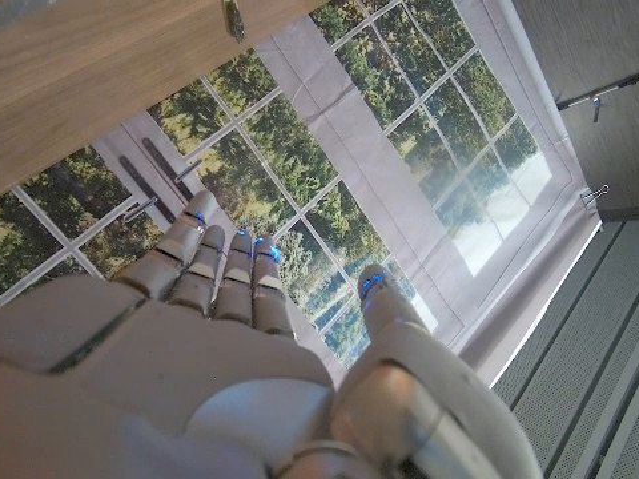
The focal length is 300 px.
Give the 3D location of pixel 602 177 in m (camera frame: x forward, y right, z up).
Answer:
(1.955, 1.628, 0.328)

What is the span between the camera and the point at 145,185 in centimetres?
46.6

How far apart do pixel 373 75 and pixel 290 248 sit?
1.312 ft

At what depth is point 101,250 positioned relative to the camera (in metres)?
0.43

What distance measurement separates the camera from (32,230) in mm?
396

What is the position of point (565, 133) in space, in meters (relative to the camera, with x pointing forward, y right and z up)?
(0.933, 0.680, 0.272)

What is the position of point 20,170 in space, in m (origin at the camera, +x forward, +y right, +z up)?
(0.363, -0.405, 0.086)

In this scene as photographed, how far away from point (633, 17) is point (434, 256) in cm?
157.1

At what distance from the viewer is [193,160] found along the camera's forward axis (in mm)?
504

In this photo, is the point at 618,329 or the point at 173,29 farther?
the point at 618,329

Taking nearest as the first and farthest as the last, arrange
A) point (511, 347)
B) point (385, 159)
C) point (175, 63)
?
1. point (175, 63)
2. point (385, 159)
3. point (511, 347)

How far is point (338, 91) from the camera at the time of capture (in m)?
0.64

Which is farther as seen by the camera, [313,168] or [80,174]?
[313,168]

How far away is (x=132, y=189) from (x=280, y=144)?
0.27 meters

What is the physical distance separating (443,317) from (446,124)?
424 millimetres

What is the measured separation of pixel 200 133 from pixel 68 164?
206 millimetres

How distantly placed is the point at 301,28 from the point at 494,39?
54.1 cm

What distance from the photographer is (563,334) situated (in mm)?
1295

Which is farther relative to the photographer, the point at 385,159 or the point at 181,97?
the point at 385,159

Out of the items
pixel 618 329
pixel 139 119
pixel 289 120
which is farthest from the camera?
pixel 618 329

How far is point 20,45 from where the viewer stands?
9.04 inches

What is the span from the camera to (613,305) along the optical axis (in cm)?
133.1

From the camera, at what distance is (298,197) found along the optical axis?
0.59m
